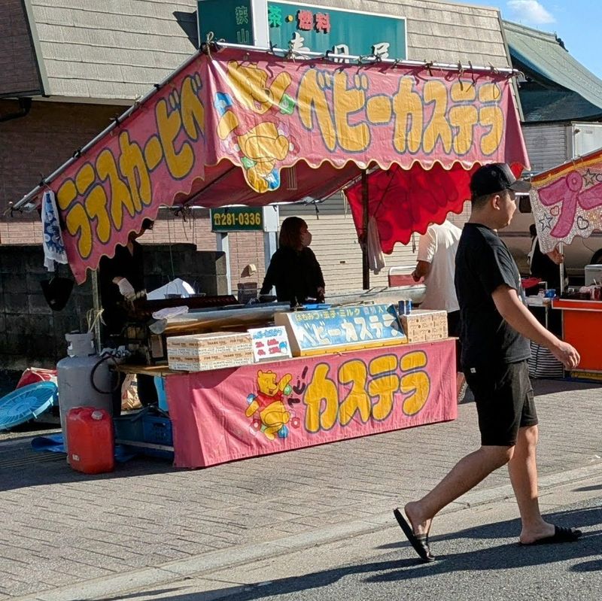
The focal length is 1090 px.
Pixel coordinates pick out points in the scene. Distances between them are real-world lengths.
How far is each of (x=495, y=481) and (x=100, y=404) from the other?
3178 millimetres

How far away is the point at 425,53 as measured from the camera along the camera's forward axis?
17.9 meters

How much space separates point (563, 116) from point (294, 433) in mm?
18439

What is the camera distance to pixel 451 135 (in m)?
9.04

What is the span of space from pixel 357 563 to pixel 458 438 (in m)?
3.37

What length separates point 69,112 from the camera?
14.8 metres

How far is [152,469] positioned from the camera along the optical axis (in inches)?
320

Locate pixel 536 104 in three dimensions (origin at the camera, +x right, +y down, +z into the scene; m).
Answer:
(5.60, -4.64, 25.80)

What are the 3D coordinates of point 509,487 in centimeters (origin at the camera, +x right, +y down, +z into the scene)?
(136, 122, 711)

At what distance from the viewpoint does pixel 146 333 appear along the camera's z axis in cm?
848

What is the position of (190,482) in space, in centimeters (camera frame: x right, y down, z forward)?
(-78, 128, 766)

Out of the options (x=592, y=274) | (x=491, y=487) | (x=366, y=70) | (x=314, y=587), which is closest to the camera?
(x=314, y=587)

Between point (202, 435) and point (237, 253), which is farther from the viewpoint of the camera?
point (237, 253)

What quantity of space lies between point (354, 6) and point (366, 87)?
906 cm

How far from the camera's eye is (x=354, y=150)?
834 cm

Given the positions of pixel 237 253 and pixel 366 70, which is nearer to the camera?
pixel 366 70

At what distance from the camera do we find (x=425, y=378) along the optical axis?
370 inches

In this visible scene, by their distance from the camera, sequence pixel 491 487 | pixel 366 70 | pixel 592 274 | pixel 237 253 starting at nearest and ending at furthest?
pixel 491 487
pixel 366 70
pixel 592 274
pixel 237 253

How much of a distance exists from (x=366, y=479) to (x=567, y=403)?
352 centimetres

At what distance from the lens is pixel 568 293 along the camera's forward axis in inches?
481

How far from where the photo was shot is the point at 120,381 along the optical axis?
8664mm

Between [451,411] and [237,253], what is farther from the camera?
[237,253]

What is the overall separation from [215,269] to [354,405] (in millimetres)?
3791
